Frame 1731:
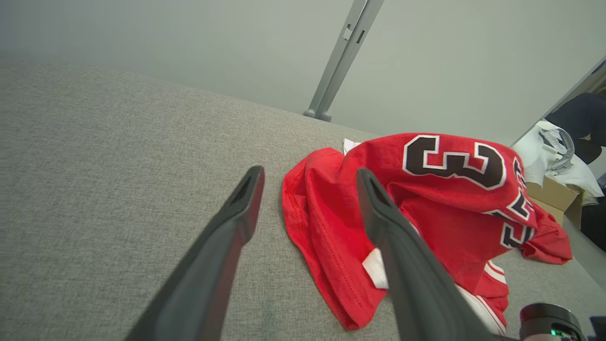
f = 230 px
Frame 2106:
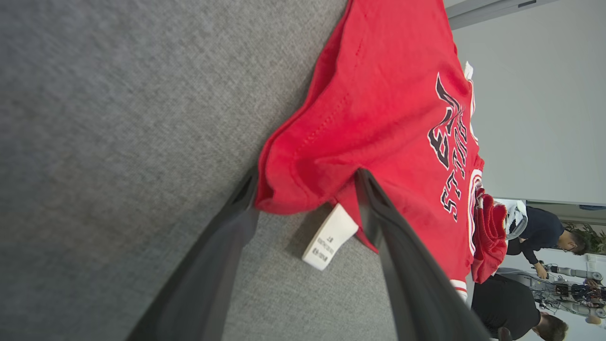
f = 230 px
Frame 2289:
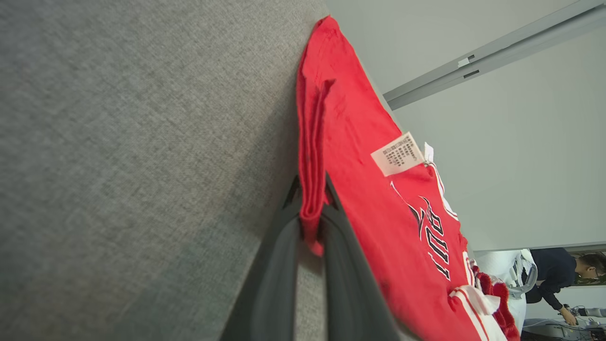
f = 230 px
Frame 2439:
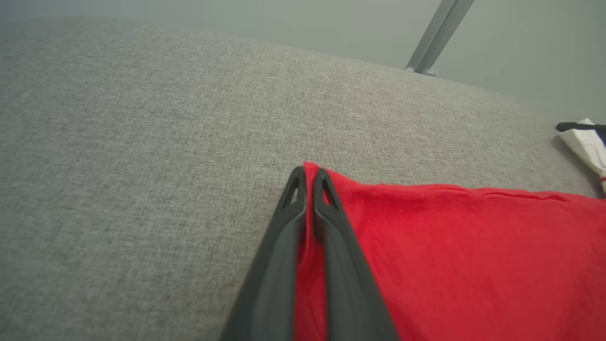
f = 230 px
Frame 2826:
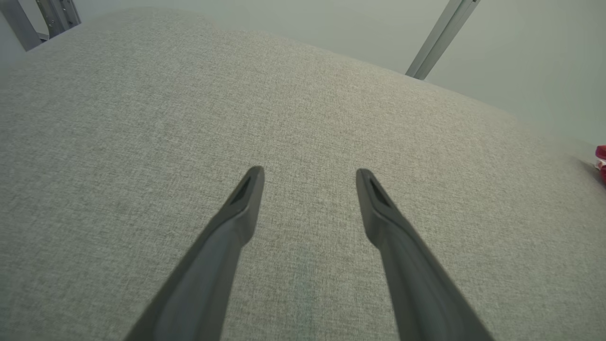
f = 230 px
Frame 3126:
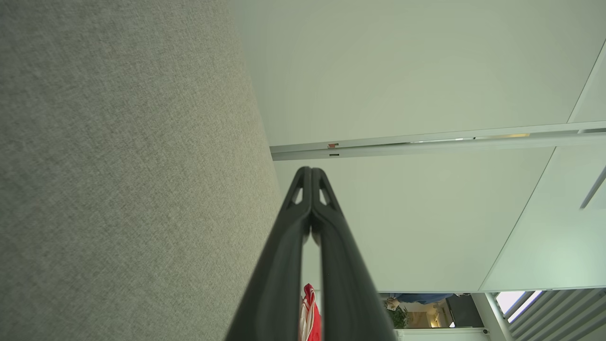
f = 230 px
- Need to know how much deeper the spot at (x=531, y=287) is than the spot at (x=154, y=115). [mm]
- 990mm, approximately.
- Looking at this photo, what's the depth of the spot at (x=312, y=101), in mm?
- The spot at (x=312, y=101) sits about 708mm away.
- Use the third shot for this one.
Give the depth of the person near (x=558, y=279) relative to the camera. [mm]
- Roughly 1841mm.
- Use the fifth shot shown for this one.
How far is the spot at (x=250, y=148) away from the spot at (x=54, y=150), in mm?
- ~132mm
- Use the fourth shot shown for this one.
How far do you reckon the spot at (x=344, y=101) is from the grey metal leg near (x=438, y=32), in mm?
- About 476mm apart.
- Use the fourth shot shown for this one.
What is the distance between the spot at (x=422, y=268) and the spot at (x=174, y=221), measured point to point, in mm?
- Somewhere around 114mm.
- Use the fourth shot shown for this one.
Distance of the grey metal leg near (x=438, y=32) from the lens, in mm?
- I'd estimate 497mm.
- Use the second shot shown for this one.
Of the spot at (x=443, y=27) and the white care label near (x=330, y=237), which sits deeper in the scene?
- The spot at (x=443, y=27) sits farther back.
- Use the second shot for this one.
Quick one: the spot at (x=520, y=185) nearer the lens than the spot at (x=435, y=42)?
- Nope
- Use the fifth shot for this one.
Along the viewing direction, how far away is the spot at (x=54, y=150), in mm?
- It's roughly 148mm from the lens.
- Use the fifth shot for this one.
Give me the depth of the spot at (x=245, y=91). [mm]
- It's roughly 229mm from the lens.
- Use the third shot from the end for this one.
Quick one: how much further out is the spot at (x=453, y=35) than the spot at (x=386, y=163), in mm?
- It's 356mm deeper.
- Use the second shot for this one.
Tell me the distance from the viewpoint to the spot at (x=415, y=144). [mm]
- Looks like 192mm.
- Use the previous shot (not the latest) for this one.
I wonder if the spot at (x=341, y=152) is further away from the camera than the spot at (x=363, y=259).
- Yep
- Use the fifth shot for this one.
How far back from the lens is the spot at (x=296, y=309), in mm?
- Its depth is about 132mm.
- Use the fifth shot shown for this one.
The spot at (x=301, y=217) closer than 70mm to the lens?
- Nope
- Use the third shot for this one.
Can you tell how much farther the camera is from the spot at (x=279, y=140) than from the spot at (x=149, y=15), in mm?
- 38mm behind.
